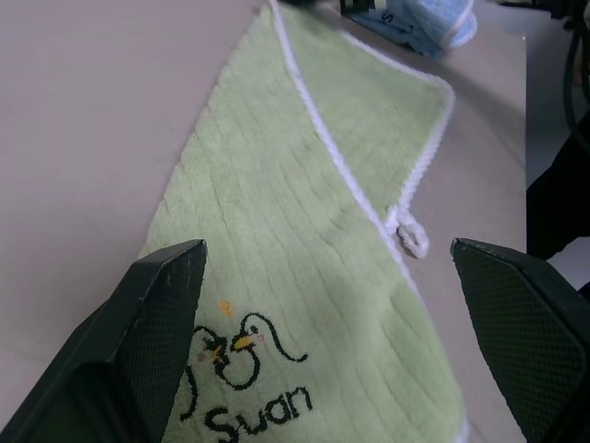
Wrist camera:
Which is nearer in depth, point x=260, y=398 or point x=312, y=243?
Answer: point x=260, y=398
Which one is closer to the lens, point x=503, y=291 or point x=360, y=148, in this image?
Answer: point x=503, y=291
What's the range from the camera to point x=241, y=212? Answer in millimeters. Just the number.
Answer: 199
